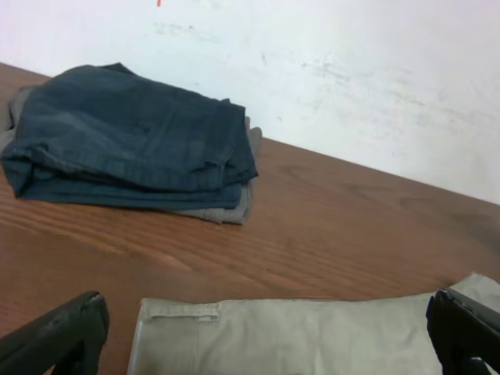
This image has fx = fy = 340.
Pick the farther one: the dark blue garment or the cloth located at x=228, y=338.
dark blue garment
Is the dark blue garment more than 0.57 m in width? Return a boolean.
False
